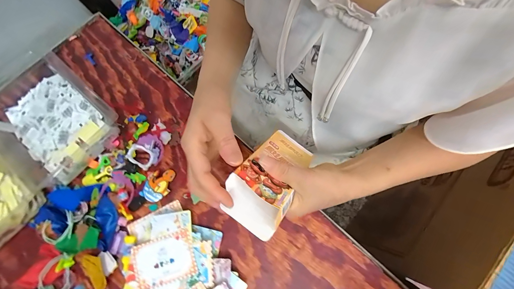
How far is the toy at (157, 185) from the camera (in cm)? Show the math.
Edges: (169, 169), (149, 202)
True size ≈ 6.2 cm
Size in the image = √((169 - 149)² + (202 - 169)²) = 39 px
Focal length ≈ 240 px
Distance from the camera = focal length × true size / size in the image = 240 × 6.2 / 39 = 38.2 cm
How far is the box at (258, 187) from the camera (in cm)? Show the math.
Edges: (298, 143), (238, 222)
True size ≈ 12.2 cm
Size in the image = √((298 - 238)² + (222 - 143)²) = 99 px
Distance from the camera = focal length × true size / size in the image = 240 × 12.2 / 99 = 29.6 cm
